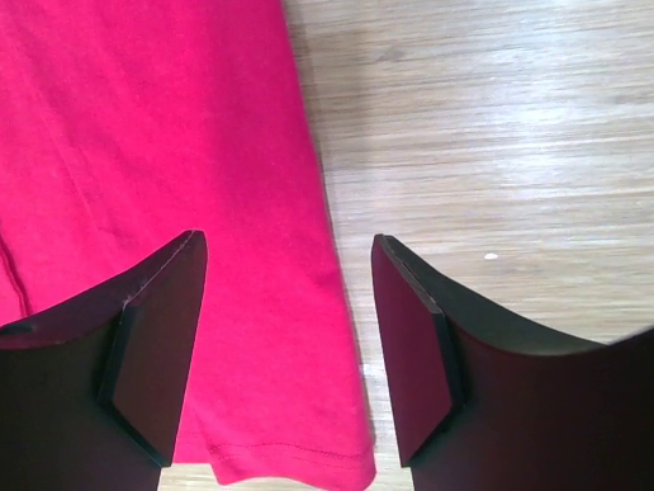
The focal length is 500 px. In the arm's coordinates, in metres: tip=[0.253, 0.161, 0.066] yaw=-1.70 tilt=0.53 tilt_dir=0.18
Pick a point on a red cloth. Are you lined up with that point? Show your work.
Red cloth: at (94, 97)
Spot straight below the gripper: (310, 185)
Error right in the picture ≈ -0.086 m
Error up in the picture ≈ 0.032 m
Picture right, in the arm's axes = (cos(yaw), sin(yaw)) = (cos(-1.70), sin(-1.70)) = (-0.129, -0.992)
Picture up, in the arm's axes = (-sin(yaw), cos(yaw)) = (0.992, -0.129)
Move = error right × picture right + error up × picture up = -0.086 × (-0.129, -0.992) + 0.032 × (0.992, -0.129) = (0.043, 0.081) m
New position = tip + move = (0.253, 0.161) + (0.043, 0.081) = (0.296, 0.242) m
Length of the move = √(0.043² + 0.081²) = 0.092 m
Lined up (within 0.02 m)? 0.092 ≥ 0.02, so no
